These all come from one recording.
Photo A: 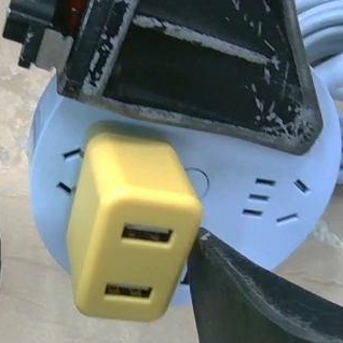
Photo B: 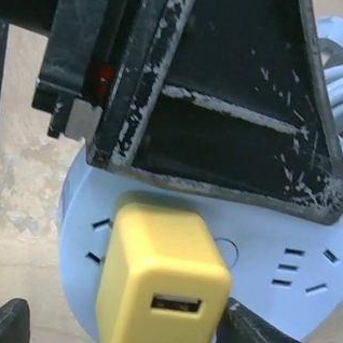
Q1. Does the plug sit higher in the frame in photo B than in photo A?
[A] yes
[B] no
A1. [B] no

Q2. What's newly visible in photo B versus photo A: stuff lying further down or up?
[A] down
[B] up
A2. [B] up

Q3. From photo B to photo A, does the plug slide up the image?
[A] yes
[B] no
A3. [A] yes

